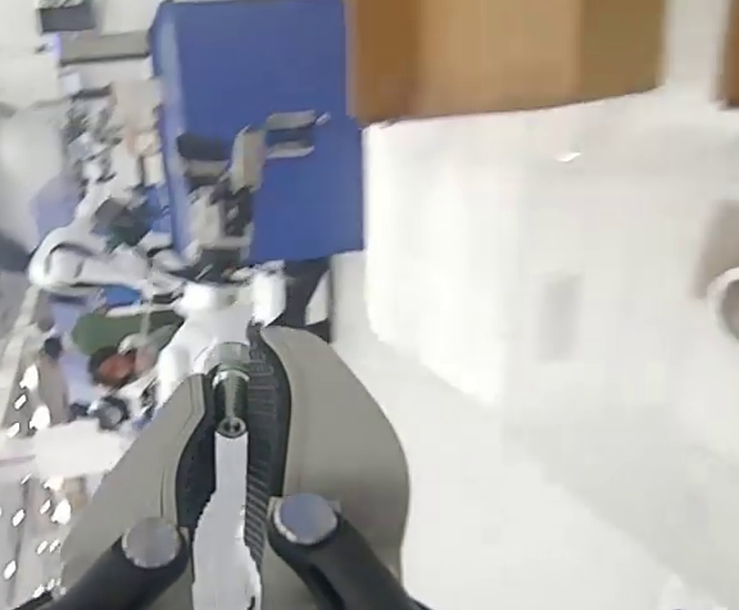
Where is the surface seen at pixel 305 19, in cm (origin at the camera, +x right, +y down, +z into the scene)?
(-14.3, -68.6, 154.3)

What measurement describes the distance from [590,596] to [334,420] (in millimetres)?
1713

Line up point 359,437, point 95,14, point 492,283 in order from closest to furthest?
point 359,437
point 492,283
point 95,14

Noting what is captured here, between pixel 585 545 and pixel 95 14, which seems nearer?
pixel 585 545

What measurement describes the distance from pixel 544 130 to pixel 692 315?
185 mm

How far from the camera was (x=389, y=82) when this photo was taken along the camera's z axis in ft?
2.268

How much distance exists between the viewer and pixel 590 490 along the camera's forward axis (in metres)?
0.414

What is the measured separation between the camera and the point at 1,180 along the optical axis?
6.239 m

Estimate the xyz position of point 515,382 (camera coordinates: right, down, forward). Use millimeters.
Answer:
(102, 54, 461)

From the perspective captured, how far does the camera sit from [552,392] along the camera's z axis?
47.1 cm

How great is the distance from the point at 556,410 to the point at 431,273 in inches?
9.90

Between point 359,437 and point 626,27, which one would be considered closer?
point 359,437

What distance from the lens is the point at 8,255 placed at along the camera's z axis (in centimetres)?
249.7

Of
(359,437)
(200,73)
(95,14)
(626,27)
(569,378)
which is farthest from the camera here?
(95,14)

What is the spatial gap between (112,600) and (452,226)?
0.606 meters

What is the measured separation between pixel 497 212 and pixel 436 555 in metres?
1.860

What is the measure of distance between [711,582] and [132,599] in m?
0.358

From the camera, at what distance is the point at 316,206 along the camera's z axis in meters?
1.529

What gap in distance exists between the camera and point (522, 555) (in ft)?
5.890

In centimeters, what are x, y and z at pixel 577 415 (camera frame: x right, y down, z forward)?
(15.0, 8.0, 48.5)

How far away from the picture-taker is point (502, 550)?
1.875 meters

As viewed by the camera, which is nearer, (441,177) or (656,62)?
(656,62)

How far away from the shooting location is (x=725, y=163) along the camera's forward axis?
0.415 m
